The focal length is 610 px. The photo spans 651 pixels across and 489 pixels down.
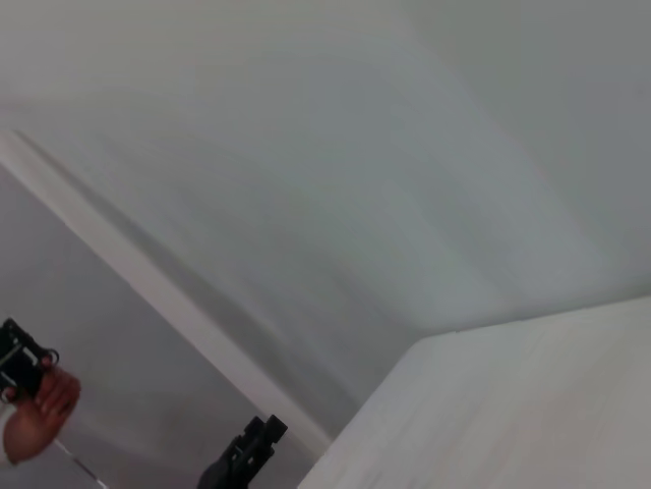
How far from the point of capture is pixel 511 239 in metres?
0.585

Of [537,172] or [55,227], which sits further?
[55,227]

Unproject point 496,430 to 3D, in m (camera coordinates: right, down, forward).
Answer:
(0.142, 0.159, 0.537)

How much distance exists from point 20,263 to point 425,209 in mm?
1023

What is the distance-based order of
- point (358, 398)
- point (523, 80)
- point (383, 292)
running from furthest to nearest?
point (358, 398)
point (383, 292)
point (523, 80)

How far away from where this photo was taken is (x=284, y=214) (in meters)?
0.806

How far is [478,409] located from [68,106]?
2.451 ft

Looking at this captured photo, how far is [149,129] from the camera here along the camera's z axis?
85.3 centimetres

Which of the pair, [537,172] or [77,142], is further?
[77,142]

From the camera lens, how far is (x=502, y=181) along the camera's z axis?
537mm

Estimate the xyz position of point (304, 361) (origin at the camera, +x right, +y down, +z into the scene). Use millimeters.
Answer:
(-52, 216, 1157)

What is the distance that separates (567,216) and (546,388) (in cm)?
14.7

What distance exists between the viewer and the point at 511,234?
581 mm

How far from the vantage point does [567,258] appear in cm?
56.0

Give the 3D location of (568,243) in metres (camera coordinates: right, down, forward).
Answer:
(0.208, -0.002, 0.546)

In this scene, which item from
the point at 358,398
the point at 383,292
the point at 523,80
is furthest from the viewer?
the point at 358,398

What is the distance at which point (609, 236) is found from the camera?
1.682 ft

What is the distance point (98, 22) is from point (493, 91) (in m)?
0.493

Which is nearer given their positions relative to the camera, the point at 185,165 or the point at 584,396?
the point at 584,396

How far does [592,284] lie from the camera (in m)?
0.566

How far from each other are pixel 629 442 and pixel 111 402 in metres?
1.208

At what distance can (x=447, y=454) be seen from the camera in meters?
0.568

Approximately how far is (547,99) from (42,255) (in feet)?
3.838
